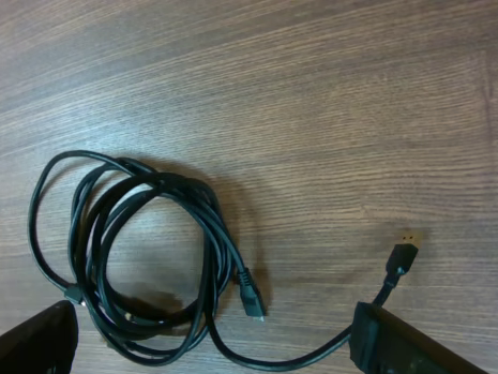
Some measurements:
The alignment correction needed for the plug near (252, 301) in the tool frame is 2.4 cm to the right and 10.9 cm down.
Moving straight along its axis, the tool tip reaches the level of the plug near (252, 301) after 12.9 cm.
